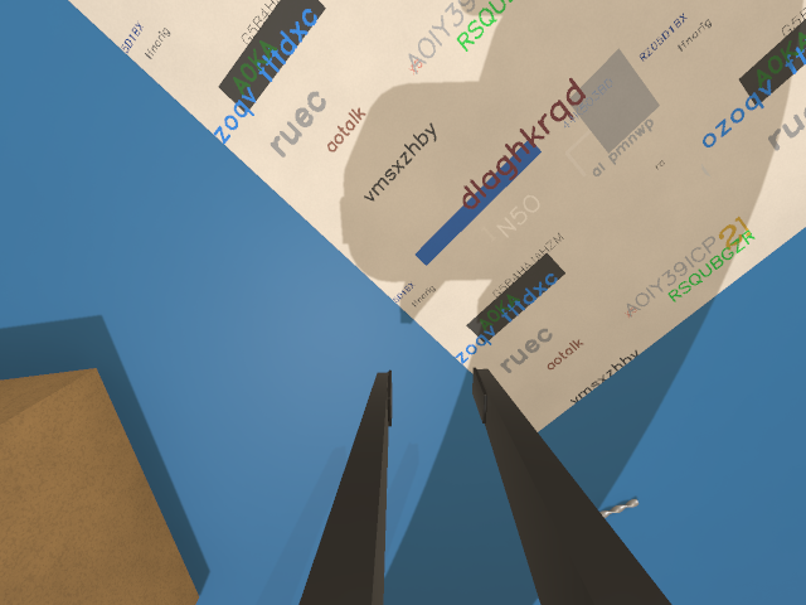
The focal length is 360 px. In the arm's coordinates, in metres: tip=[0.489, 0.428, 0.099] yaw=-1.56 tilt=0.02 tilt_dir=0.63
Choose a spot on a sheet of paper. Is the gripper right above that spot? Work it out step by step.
Sheet of paper: pixel (509, 155)
Where the gripper would land: (426, 340)
Error right in the image: about 0.034 m
Error up in the image: about 0.079 m
Image right, in the arm's axes = (cos(yaw), sin(yaw)) = (cos(-1.56), sin(-1.56)) = (0.011, -1.000)
Image up, in the arm's axes = (-sin(yaw), cos(yaw)) = (1.000, 0.011)
Move = error right * image right + error up * image up = 0.034 * (0.011, -1.000) + 0.079 * (1.000, 0.011) = (0.079, -0.033) m
New position = tip + move = (0.489, 0.428) + (0.079, -0.033) = (0.568, 0.395) m
Length of the move = sqrt(0.079^2 + (-0.033)^2) = 0.086 m
Lined up (within 0.02 m)? 0.086 >= 0.02, so no
